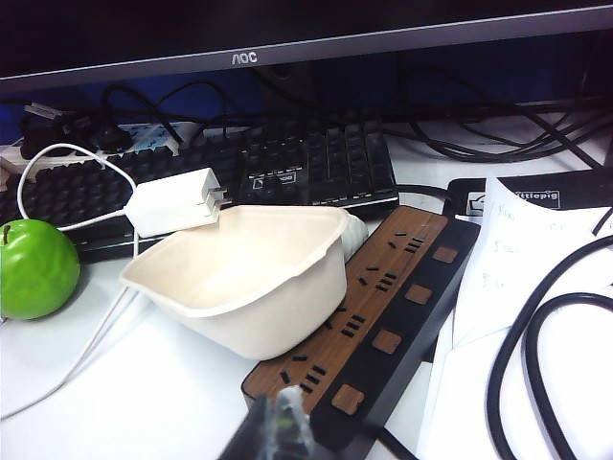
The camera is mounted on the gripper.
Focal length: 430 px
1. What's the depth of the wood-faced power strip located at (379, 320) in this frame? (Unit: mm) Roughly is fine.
267
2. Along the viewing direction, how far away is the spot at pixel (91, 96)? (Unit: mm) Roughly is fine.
576
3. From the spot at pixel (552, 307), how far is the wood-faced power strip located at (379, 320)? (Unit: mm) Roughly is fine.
119
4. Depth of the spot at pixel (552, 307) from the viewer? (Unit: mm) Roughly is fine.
289
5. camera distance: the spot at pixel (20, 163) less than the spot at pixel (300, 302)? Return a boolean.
false
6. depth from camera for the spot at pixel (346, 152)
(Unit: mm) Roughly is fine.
415
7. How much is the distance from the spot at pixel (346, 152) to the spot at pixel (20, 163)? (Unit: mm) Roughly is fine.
406
